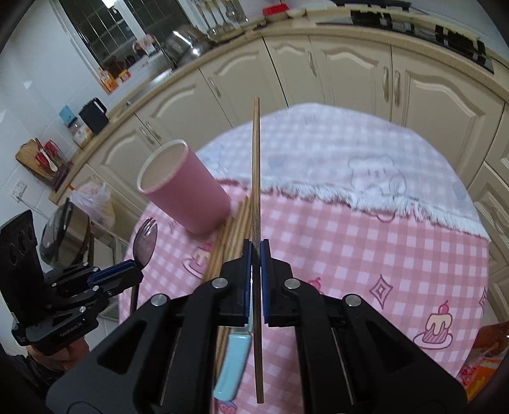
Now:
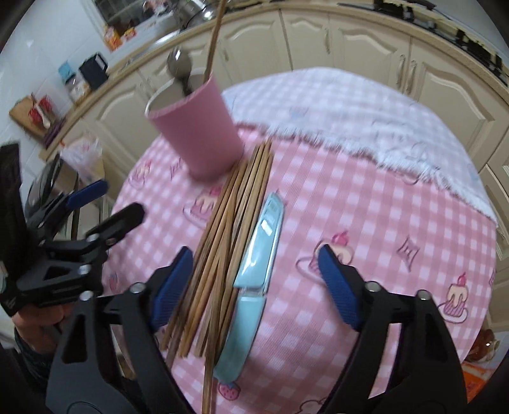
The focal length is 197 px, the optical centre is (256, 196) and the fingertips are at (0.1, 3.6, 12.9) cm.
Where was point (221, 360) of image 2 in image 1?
[218, 384]
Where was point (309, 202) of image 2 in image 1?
[285, 253]
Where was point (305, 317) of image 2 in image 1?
[284, 351]
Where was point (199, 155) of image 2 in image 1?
[190, 217]
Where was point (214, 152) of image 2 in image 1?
[203, 211]
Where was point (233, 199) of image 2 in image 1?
[221, 255]
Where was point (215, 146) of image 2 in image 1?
[201, 209]
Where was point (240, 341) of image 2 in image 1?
[232, 369]
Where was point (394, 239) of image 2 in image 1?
[367, 280]
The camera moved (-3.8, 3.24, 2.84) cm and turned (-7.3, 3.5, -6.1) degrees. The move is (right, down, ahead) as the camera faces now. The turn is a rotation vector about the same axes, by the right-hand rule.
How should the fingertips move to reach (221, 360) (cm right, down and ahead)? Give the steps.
Match in image 1: (218, 384)
Lens distortion: too large to triangulate
Estimated depth ≈ 12.3 cm
Right of the camera ≈ -3.0 cm
Down from the camera ≈ 14.2 cm
Offset = (right, down, depth) - fingertips = (-3.0, 14.2, 12.3) - (0.1, 3.6, 12.9) = (-3.1, 10.6, -0.6) cm
Between the fingers? no
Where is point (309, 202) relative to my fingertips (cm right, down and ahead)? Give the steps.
Match in image 1: (285, 253)
Lens distortion: small
With the camera's turn undone = (285, 253) rotated by (7.3, -3.5, 6.1) degrees = (267, 228)
Shift in x = 267 - 309 = -42 px
Pixels from centre = 267 - 256 = 11 px
Depth = (focal length * move right - pixels from centre * move ahead) / shift = (197 * (-3.8) - 11 * 2.84) / (-42) = (-748.6 - 31.24) / (-42) = -779.84 / (-42) = 18.6 cm
Right of the camera = (x - centre x) * depth / focal length = (309 - 256) * 18.6 / 197 = 5.0 cm
Down from the camera = (y - centre y) * depth / focal length = (202 - 196) * 18.6 / 197 = 0.6 cm
Offset = (right, down, depth) - fingertips = (5.0, 0.6, 18.6) - (0.1, 3.6, 12.9) = (4.9, -3.0, 5.7) cm
Between the fingers? no
